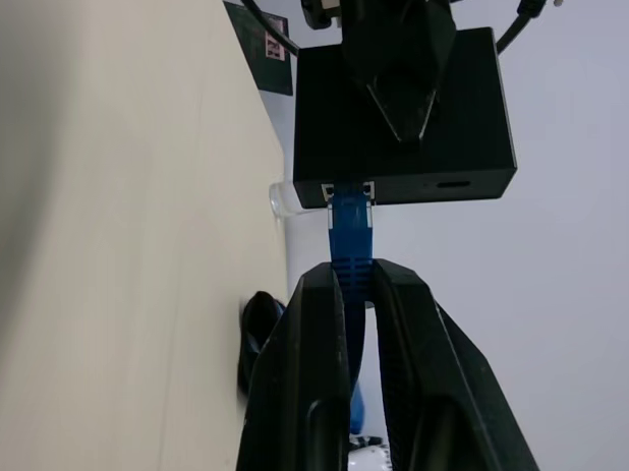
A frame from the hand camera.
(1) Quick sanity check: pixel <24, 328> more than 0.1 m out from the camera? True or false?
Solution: True.
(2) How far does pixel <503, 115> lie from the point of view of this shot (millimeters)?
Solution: Depth: 112 mm.
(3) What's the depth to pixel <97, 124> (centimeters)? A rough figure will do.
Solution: Roughly 26 cm.
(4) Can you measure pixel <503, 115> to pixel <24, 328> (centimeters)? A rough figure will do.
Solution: Straight line: 22 cm.
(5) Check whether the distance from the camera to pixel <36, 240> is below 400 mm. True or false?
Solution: True.
